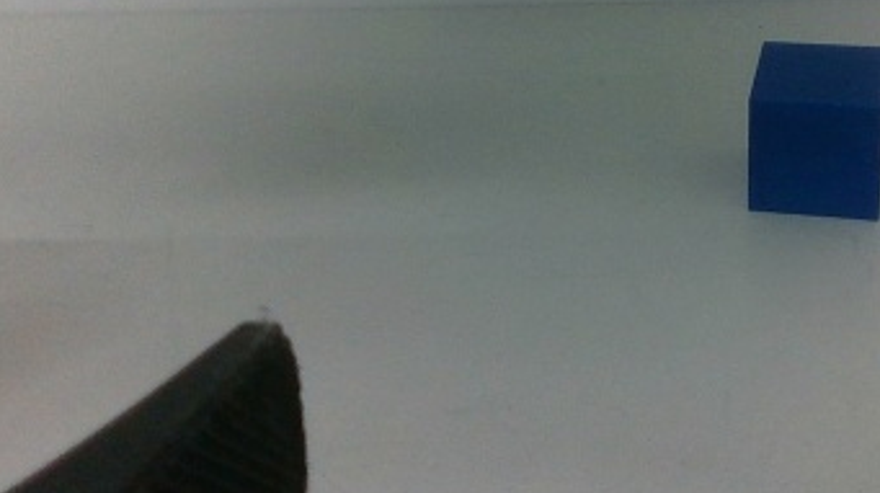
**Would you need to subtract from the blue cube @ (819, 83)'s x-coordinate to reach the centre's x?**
yes

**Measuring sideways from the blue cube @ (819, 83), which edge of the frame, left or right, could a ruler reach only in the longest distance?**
left

